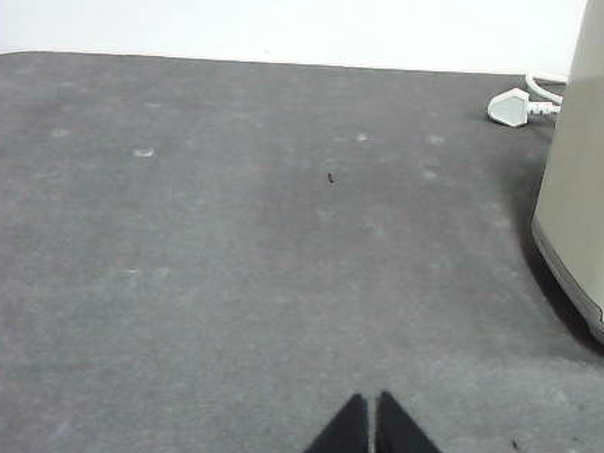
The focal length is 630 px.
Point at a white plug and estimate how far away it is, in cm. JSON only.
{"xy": [512, 109], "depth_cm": 59.1}
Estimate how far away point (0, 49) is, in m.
0.67
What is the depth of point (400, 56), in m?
0.72
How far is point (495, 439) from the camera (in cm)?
27.6
